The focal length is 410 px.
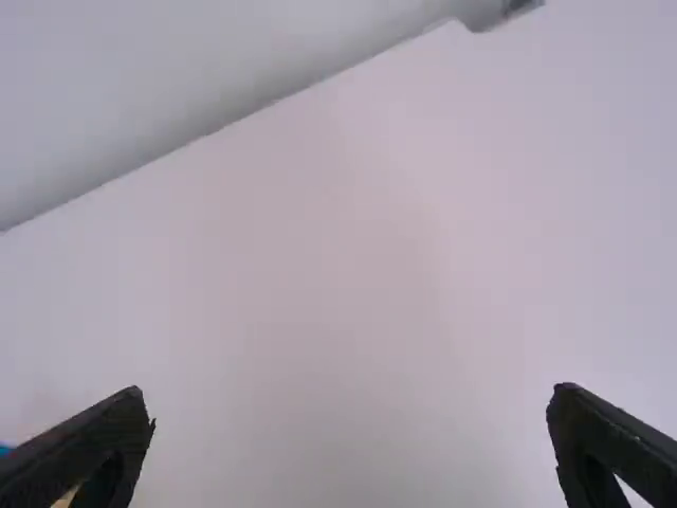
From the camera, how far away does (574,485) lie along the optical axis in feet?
0.276

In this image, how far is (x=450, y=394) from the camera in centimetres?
20.1

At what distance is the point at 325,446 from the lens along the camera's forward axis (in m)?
0.202

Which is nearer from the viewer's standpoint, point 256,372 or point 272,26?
point 256,372

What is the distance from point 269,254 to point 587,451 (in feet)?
0.689

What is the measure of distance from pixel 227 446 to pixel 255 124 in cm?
23.1

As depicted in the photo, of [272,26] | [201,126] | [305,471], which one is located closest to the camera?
[305,471]

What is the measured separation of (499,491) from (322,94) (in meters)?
0.286

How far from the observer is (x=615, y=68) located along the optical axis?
0.274 m

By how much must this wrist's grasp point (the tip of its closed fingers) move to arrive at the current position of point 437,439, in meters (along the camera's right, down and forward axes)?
(0.042, 0.051, 0.098)

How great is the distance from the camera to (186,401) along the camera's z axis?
22.8 cm

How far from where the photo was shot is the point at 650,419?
0.179 metres

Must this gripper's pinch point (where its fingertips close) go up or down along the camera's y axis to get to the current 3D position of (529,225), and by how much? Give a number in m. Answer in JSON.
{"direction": "up", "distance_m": 0.053}

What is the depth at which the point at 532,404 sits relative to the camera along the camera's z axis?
0.191 m

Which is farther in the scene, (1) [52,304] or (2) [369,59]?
(2) [369,59]

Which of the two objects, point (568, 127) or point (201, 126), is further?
point (201, 126)

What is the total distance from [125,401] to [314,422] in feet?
0.451

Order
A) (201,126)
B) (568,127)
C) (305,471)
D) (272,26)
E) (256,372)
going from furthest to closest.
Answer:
(201,126) → (272,26) → (568,127) → (256,372) → (305,471)

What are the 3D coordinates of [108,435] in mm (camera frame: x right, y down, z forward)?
(-46, 34, 79)

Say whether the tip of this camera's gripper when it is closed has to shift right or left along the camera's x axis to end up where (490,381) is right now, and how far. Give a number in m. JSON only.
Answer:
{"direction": "right", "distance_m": 0.069}

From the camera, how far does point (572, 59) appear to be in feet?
0.935

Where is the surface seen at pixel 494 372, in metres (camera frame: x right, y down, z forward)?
(0.072, 0.056, 0.201)

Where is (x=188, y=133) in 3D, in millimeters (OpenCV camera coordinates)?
(-136, -107, 353)

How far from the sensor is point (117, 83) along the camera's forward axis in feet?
0.994

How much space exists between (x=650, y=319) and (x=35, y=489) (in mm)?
236

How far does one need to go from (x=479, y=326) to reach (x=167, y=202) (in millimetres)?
233

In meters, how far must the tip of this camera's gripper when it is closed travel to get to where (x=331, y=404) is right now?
0.123
